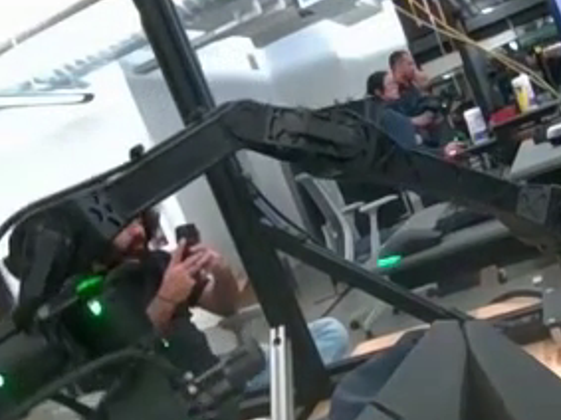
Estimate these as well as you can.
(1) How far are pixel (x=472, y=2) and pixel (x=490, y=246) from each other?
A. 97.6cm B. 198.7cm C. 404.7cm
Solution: C
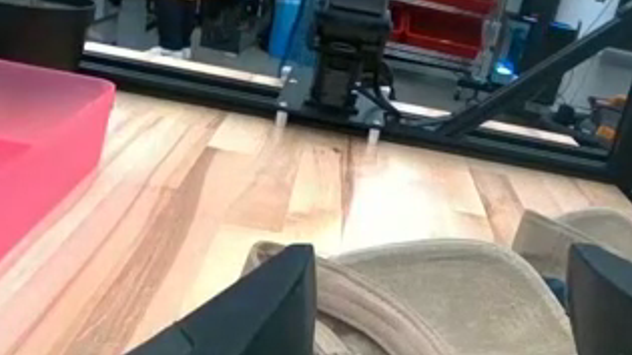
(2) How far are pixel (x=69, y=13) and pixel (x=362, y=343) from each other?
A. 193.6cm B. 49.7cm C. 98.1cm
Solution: B
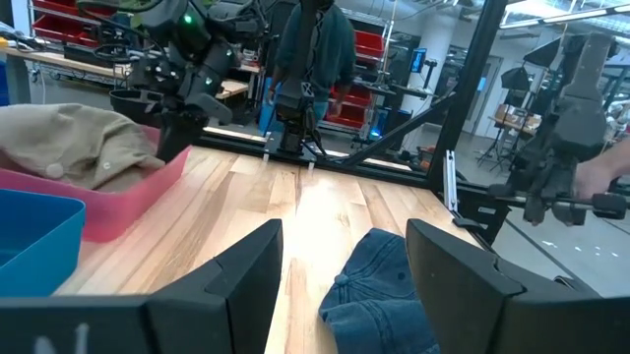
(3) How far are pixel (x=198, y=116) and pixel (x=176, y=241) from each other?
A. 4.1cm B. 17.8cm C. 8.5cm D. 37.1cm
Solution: B
